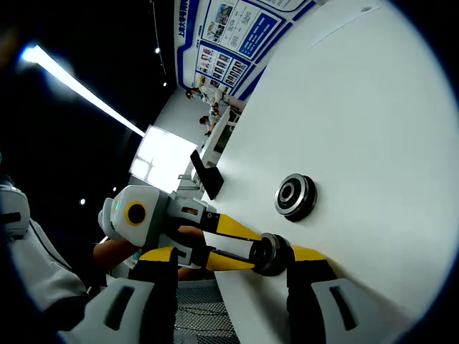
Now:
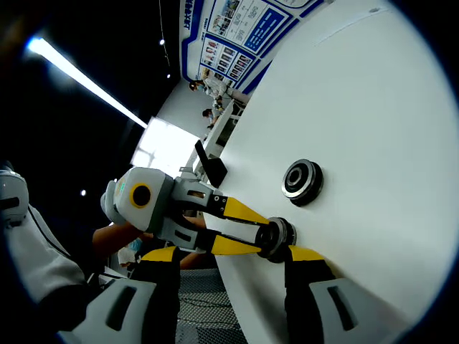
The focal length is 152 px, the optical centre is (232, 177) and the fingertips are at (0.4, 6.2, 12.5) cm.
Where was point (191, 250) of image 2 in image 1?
[187, 265]
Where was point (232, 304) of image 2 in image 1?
[229, 312]
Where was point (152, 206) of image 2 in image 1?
[147, 223]
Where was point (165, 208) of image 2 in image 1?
[160, 224]
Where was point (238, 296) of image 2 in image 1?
[235, 306]
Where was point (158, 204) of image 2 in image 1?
[154, 221]
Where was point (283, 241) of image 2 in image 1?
[276, 256]
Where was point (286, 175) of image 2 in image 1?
[279, 190]
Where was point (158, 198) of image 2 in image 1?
[153, 216]
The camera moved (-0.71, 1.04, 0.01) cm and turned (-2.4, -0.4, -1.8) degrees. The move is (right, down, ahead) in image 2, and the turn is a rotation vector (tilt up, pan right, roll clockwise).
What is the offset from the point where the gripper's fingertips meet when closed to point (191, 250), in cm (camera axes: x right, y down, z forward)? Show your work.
Match in image 1: (187, 265)
Lens distortion: too large to triangulate
Depth ≈ 14.6 cm
Right of the camera ≈ -4.4 cm
Down from the camera ≈ 7.9 cm
From the fingertips = (right, down, depth) - fingertips = (-4.4, 7.9, 14.6) - (0.4, 6.2, 12.5) = (-4.8, 1.7, 2.1) cm
Is that point where the fingertips would close? no
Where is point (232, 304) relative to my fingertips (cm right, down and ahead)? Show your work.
Match in image 1: (229, 312)
Lens distortion: too large to triangulate
Depth ≈ 14.1 cm
Right of the camera ≈ 0.0 cm
Down from the camera ≈ 15.9 cm
From the fingertips = (right, down, depth) - fingertips = (0.0, 15.9, 14.1) - (0.4, 6.2, 12.5) = (-0.4, 9.7, 1.6) cm
Is that point where the fingertips would close? no
